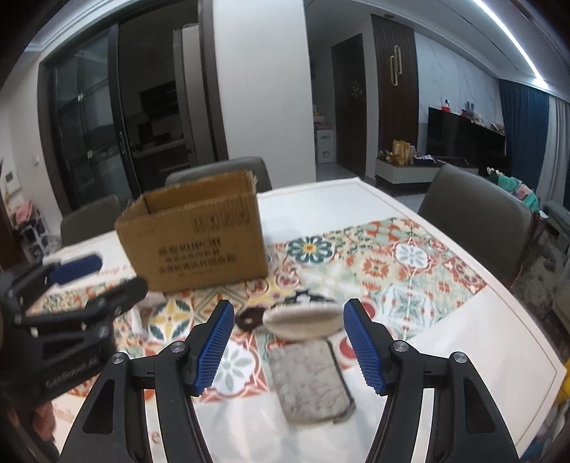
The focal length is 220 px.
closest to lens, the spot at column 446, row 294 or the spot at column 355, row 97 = the spot at column 446, row 294
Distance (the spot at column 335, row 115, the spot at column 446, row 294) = 3.7 metres
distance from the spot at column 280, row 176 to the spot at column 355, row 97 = 2.1 metres
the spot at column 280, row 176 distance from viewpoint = 1.5 metres
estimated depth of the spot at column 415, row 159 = 2.2 metres
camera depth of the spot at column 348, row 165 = 3.2 metres
